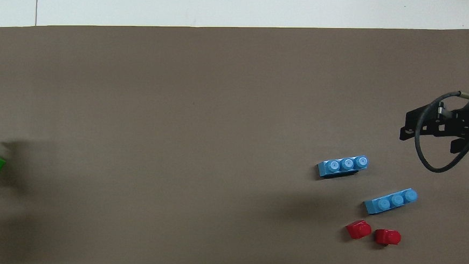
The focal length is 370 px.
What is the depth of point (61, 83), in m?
0.885
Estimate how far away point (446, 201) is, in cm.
85.1
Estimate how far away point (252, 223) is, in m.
0.848
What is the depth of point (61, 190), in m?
0.856
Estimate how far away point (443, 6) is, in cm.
91.2
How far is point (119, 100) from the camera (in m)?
0.883
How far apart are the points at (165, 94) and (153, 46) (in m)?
0.121
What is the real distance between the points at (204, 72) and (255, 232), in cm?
39.8
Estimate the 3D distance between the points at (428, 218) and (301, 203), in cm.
29.2
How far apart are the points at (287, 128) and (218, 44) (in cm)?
26.4
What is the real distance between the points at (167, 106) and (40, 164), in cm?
32.7
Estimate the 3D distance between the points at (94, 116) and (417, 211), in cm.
78.5
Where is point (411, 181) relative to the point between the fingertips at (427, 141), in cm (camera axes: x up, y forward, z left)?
-6.4, 24.2, -11.8
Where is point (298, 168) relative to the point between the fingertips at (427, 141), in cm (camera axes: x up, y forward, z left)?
-3.4, 25.0, 13.9
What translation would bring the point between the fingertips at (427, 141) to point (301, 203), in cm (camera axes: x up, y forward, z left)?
-11.7, 24.1, 13.5
